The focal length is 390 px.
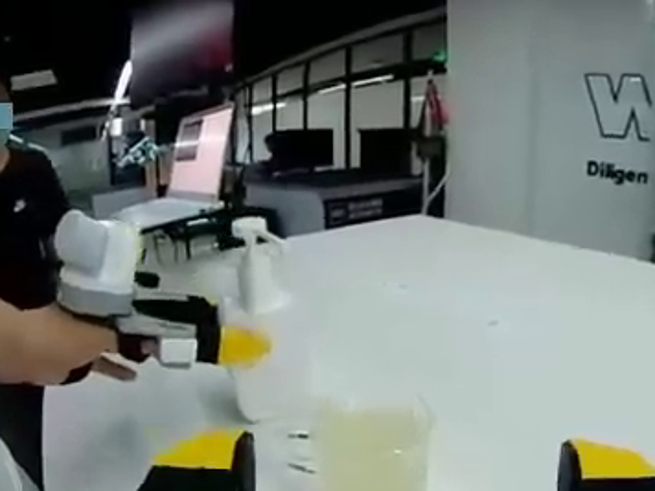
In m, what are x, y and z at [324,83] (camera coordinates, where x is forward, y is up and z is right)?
(4.198, 1.855, -0.079)

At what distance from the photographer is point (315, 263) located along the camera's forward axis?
920 mm

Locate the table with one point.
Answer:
(615, 341)

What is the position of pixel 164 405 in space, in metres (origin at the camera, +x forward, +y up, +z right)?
(0.384, -0.175, -0.189)

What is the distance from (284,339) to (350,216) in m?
2.459

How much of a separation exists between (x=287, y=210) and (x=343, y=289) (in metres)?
2.350

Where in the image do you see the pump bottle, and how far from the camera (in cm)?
(280, 376), 35.9 cm

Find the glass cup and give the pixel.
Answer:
(372, 455)

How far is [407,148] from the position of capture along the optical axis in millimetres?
3129

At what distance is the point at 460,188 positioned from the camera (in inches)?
111.98

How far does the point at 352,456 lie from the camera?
22.0 cm

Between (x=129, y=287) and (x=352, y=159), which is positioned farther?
(x=352, y=159)

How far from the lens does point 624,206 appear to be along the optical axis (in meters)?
1.869

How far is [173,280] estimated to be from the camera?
83.4 centimetres

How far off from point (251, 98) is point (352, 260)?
190.03 inches

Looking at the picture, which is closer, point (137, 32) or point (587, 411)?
point (587, 411)

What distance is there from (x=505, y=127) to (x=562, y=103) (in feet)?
1.544

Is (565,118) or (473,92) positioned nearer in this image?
(565,118)

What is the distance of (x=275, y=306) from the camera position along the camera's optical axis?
1.176 ft

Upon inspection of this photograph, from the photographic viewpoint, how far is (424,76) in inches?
122.74
